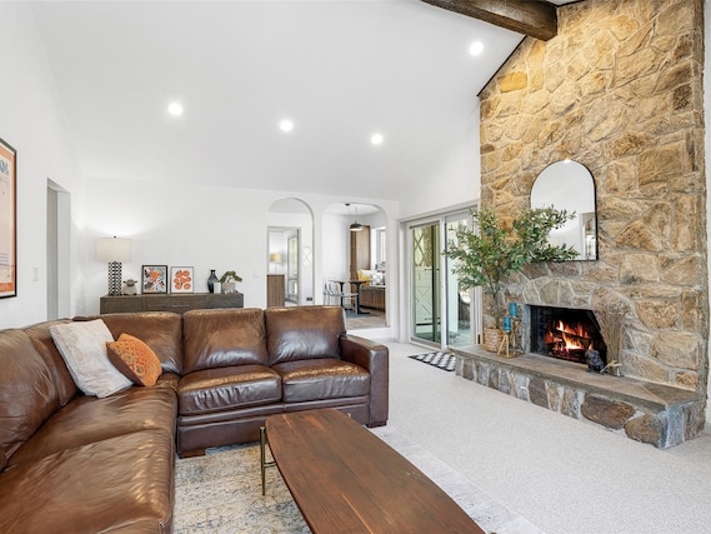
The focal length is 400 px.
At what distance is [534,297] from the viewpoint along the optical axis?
13.7ft

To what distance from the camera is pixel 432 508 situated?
1349 mm

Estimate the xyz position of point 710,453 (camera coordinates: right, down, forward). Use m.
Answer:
(2.34, 1.23, 2.71)

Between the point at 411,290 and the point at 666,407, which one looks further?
the point at 411,290

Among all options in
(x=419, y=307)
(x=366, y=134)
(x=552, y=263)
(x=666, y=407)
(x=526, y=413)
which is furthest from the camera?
(x=419, y=307)

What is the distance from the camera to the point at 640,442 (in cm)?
285

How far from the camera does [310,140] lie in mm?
5035

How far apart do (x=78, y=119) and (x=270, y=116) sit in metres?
2.04

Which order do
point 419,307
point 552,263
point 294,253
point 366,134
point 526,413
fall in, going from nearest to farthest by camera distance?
point 526,413, point 552,263, point 366,134, point 419,307, point 294,253

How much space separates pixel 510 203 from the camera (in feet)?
14.6

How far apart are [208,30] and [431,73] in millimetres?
2287

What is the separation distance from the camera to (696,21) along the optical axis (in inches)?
119

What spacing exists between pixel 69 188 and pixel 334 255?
24.2ft

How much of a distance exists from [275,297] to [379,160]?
4571mm

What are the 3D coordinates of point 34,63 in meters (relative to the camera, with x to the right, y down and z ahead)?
(-2.60, -1.65, 3.10)

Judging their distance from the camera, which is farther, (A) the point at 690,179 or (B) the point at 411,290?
(B) the point at 411,290

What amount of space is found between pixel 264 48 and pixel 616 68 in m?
3.11

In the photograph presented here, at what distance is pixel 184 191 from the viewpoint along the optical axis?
548 centimetres

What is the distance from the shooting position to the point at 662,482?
2327 millimetres

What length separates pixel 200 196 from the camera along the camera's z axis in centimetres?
556

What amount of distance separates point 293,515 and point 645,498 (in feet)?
6.06

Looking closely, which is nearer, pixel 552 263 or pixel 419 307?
pixel 552 263

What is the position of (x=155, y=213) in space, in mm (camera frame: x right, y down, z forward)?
(-2740, -736, 5315)
